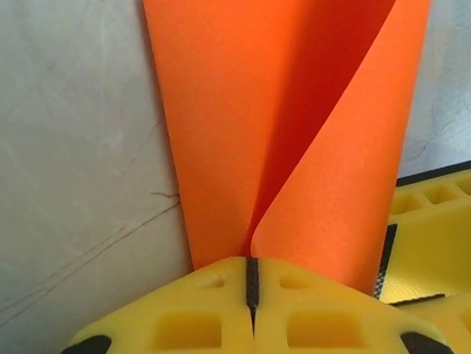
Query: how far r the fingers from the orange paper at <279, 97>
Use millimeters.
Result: Around 38 millimeters, I'd say.
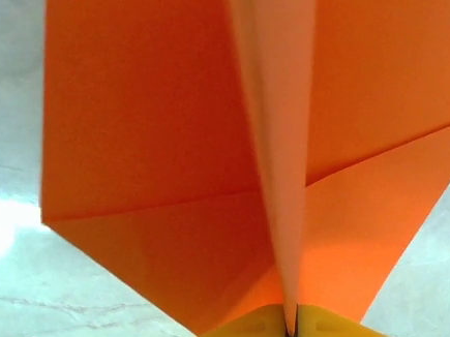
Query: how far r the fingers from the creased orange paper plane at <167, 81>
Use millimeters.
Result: Around 61 millimeters, I'd say.
